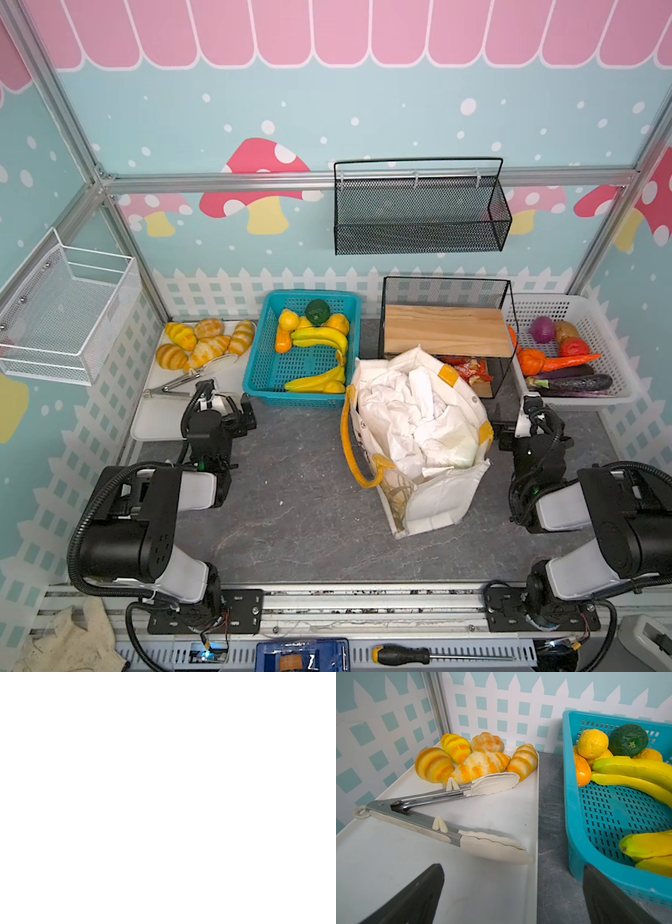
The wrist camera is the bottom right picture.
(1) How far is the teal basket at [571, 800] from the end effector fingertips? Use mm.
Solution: It's 80mm.
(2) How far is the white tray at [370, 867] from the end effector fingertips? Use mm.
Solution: It's 197mm.
